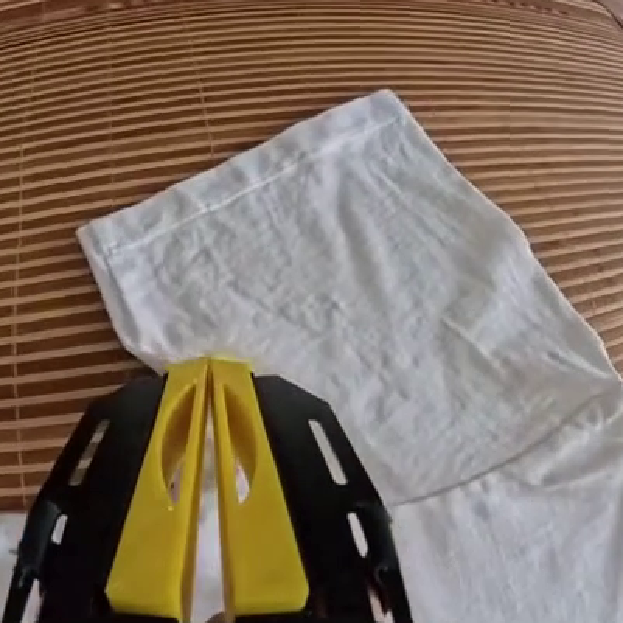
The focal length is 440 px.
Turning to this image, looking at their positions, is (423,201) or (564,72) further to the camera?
(564,72)

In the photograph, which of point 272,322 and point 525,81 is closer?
point 272,322

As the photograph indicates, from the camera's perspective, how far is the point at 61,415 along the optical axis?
8.64 inches

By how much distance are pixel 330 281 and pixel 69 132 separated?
23.6cm

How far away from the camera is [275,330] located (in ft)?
0.876

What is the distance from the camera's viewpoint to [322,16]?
0.412m

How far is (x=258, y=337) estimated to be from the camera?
0.263 meters

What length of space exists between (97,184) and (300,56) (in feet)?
0.756

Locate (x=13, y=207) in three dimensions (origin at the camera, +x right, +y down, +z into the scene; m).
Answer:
(-0.214, -0.079, 0.264)

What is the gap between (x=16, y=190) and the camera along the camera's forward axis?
0.268 metres

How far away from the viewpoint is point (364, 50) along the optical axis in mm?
401

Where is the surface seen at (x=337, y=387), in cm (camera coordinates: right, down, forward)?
(1.6, 4.5, 26.0)

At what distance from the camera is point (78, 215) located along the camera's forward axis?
0.903 feet

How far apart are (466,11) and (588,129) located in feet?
0.688

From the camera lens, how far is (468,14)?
1.557 feet

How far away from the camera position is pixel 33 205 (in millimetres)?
269

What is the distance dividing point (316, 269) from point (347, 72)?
8.66 inches

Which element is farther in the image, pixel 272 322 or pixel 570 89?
pixel 570 89

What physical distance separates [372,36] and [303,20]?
0.073 meters

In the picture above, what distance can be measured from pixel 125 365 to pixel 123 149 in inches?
6.75

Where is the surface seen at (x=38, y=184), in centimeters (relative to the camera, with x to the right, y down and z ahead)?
(-19.9, -9.8, 27.4)
